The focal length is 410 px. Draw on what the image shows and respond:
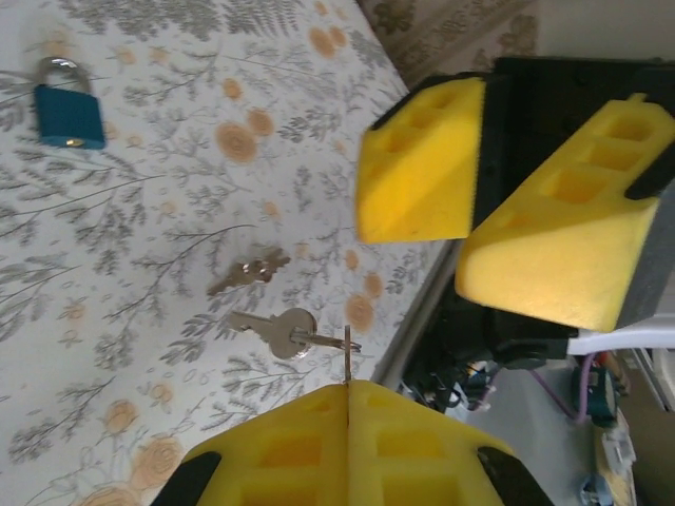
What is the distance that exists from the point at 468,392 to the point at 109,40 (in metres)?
0.52

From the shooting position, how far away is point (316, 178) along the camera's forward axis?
16.90 inches

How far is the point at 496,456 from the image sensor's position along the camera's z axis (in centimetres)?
6.1

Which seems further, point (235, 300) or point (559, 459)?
point (559, 459)

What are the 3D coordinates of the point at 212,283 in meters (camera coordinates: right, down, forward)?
(-0.099, 0.023, 0.317)

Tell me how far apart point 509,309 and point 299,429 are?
2.13 inches

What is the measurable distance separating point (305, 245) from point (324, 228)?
35mm

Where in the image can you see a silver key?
(276,328)

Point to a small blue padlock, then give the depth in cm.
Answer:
(69, 112), 26.3 cm

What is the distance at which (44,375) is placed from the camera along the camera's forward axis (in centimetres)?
23.0

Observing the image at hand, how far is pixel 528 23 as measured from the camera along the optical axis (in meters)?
0.55

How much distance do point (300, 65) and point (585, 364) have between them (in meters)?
0.50

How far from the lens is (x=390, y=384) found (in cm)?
42.2

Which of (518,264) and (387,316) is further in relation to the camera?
(387,316)

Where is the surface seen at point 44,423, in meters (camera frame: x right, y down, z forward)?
(-0.164, 0.094, 0.225)

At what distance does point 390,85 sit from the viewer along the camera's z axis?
1.929 feet

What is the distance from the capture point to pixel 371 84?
552 mm

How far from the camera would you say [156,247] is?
294 millimetres
